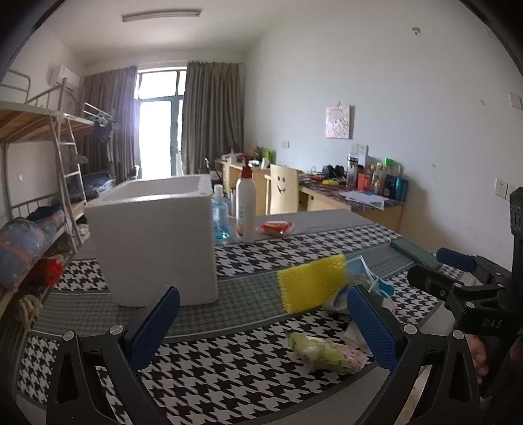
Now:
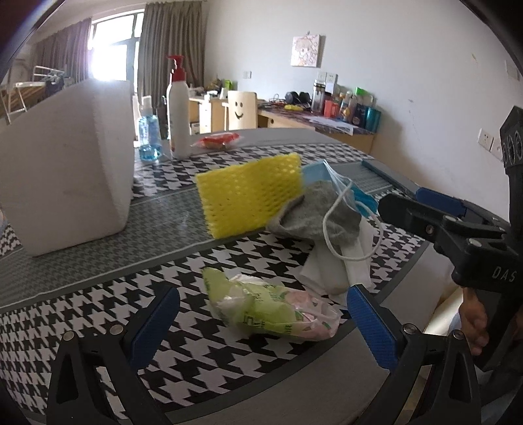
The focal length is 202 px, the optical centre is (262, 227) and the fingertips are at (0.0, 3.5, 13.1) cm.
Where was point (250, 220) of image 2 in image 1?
[312, 302]
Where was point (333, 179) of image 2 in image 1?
[367, 272]
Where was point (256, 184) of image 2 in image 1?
[316, 277]
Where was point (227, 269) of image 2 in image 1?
[298, 333]
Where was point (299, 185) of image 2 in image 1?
[344, 277]
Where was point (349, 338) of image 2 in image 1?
[372, 372]
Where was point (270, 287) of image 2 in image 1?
[327, 343]
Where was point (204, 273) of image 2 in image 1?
[290, 335]
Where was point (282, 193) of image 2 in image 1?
[332, 282]
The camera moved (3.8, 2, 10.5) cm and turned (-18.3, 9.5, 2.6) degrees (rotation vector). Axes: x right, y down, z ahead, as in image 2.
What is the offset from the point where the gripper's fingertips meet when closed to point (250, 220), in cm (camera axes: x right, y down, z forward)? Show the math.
Match in image 1: (312, 302)
Lens distortion: too large to triangulate
Depth by eye ≈ 19.0 cm
Right of the camera = (x - centre x) · depth / focal length = (250 - 262) · 19.0 / 202 = -1.1 cm
Down from the camera = (y - centre y) · depth / focal length = (220 - 227) · 19.0 / 202 = -0.7 cm
Offset = (right, down, depth) - fingertips = (-1.1, -0.7, 19.0) - (0.0, 3.5, 13.1) = (-1.1, -4.2, 5.9) cm
Is that point where the fingertips would close? no
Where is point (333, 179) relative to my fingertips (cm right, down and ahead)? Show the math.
Match in image 1: (367, 272)
Lens distortion: too large to triangulate
Depth by eye ≈ 18.4 cm
Right of the camera ≈ 6.9 cm
Down from the camera ≈ -4.7 cm
Offset = (right, down, depth) - fingertips = (6.9, -4.7, 18.4) - (0.0, 3.5, 13.1) = (6.9, -8.2, 5.3) cm
Is that point where the fingertips would close? no
